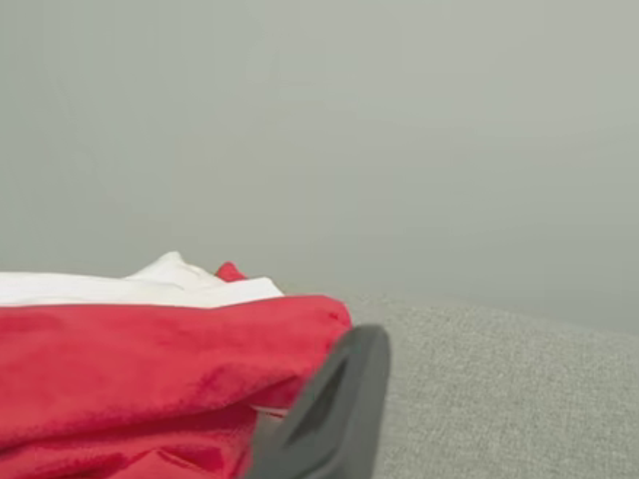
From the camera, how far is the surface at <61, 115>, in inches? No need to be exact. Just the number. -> 32
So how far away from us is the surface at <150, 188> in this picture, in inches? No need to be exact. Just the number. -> 32
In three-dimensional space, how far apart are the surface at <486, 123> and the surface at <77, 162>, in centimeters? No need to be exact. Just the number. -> 42
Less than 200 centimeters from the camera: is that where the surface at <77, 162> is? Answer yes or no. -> yes
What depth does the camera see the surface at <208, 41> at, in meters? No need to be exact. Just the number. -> 0.72
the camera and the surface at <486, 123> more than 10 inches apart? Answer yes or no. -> yes
